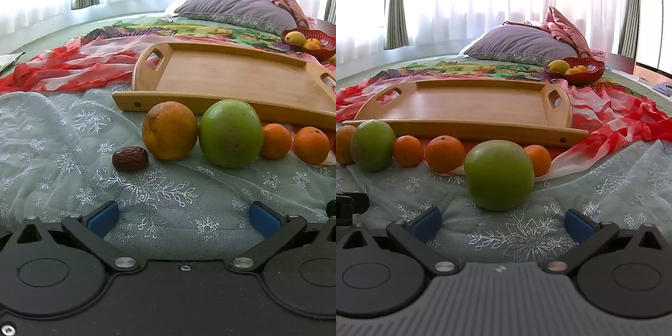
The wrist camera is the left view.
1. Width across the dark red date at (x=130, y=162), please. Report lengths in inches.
0.8 inches.
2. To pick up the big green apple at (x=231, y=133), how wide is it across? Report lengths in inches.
2.1 inches.
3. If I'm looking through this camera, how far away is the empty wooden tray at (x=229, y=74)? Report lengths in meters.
0.303 meters.
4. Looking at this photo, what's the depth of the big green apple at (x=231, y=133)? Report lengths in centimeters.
14.9 centimeters.
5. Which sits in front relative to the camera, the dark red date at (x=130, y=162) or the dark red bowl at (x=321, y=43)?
The dark red date.
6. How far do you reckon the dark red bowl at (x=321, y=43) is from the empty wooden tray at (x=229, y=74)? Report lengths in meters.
0.532 meters.
